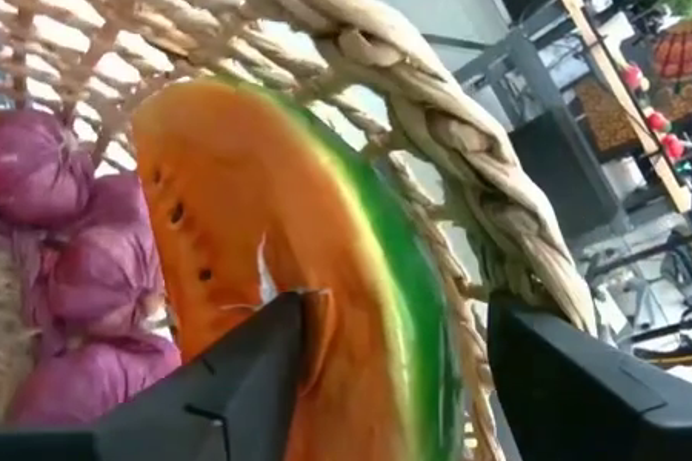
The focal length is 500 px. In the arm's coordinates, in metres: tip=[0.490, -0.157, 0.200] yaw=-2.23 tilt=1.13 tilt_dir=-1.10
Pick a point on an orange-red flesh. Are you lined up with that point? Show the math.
Orange-red flesh: pixel (355, 329)
Spot straight below the gripper: (404, 321)
Gap right in the image ≈ -0.015 m
Gap up in the image ≈ -0.007 m
Image right, in the arm's axes = (cos(yaw), sin(yaw)) = (cos(-2.23), sin(-2.23)) = (-0.612, -0.790)
Image up, in the arm's axes = (-sin(yaw), cos(yaw)) = (0.790, -0.612)
Move = gap right × image right + gap up × image up = -0.015 × (-0.612, -0.790) + (-0.007) × (0.790, -0.612) = (0.004, 0.016) m
Target = tip + move = (0.490, -0.157) + (0.004, 0.016) = (0.494, -0.141) m
Length of the move = √(0.004² + 0.016²) = 0.016 m
Lined up (within 0.02 m)? 0.016 < 0.02, so yes
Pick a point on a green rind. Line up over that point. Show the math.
Green rind: pixel (437, 363)
Spot straight below the gripper: (404, 321)
Gap right in the image ≈ 0.003 m
Gap up in the image ≈ -0.010 m
Image right, in the arm's axes = (cos(yaw), sin(yaw)) = (cos(-2.23), sin(-2.23)) = (-0.612, -0.790)
Image up, in the arm's axes = (-sin(yaw), cos(yaw)) = (0.790, -0.612)
Move = gap right × image right + gap up × image up = 0.003 × (-0.612, -0.790) + (-0.010) × (0.790, -0.612) = (-0.010, 0.004) m
Target = tip + move = (0.490, -0.157) + (-0.010, 0.004) = (0.480, -0.153) m
Length of the move = √((-0.010)² + 0.004²) = 0.011 m
Lined up to begin with (within 0.02 m)? 0.011 < 0.02, so yes
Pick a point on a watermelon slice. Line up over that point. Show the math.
Watermelon slice: pixel (286, 208)
Spot straight below the gripper: (404, 321)
Gap right in the image ≈ -0.030 m
Gap up in the image ≈ 0.018 m
Image right, in the arm's axes = (cos(yaw), sin(yaw)) = (cos(-2.23), sin(-2.23)) = (-0.612, -0.790)
Image up, in the arm's axes = (-sin(yaw), cos(yaw)) = (0.790, -0.612)
Move = gap right × image right + gap up × image up = -0.030 × (-0.612, -0.790) + 0.018 × (0.790, -0.612) = (0.033, 0.013) m
Target = tip + move = (0.490, -0.157) + (0.033, 0.013) = (0.523, -0.144) m
Length of the move = √(0.033² + 0.013²) = 0.035 m
Lined up to begin with (within 0.02 m)? 0.035 ≥ 0.02, so no
